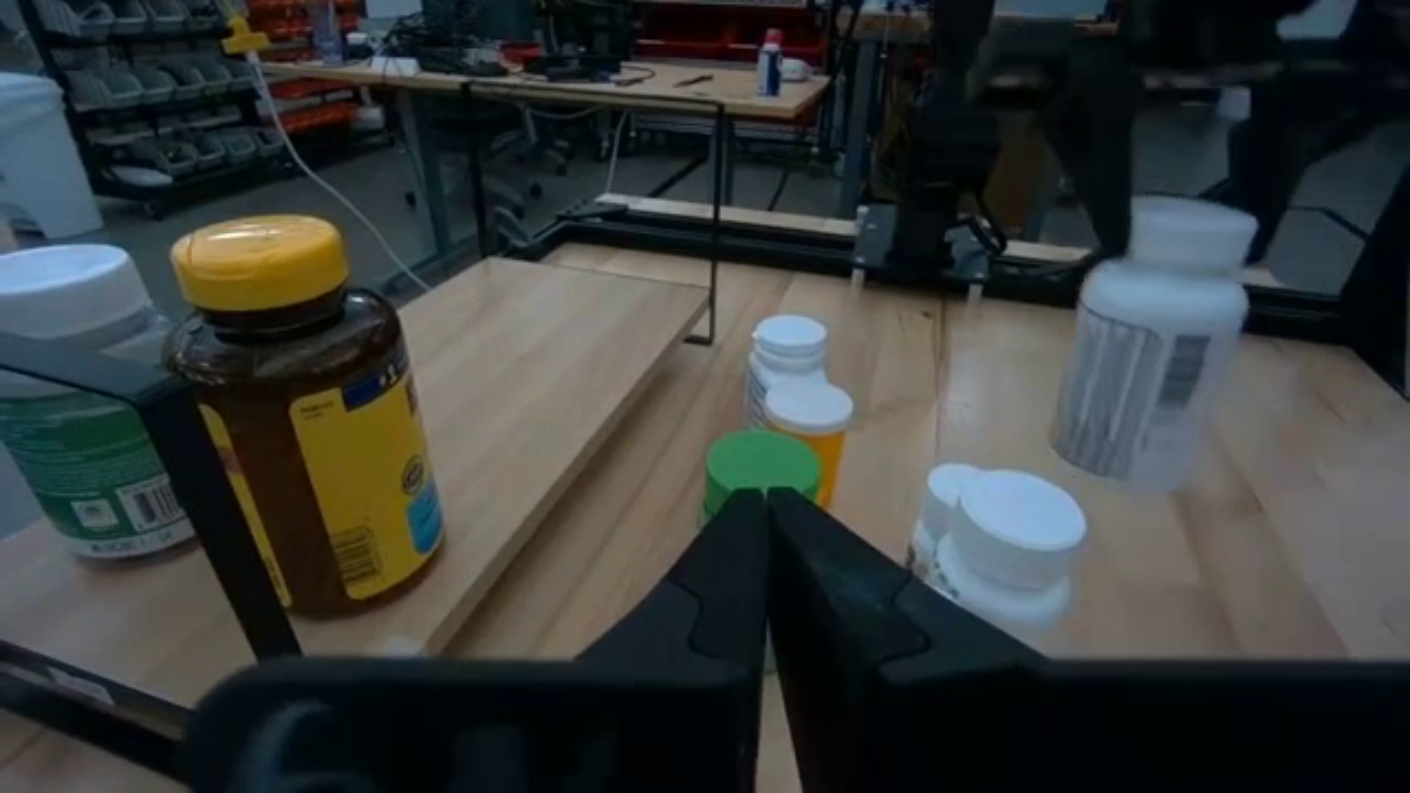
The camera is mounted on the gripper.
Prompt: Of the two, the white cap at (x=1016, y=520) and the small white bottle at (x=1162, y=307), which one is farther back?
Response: The small white bottle.

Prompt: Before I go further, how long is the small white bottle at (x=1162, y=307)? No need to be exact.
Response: About 13 cm.

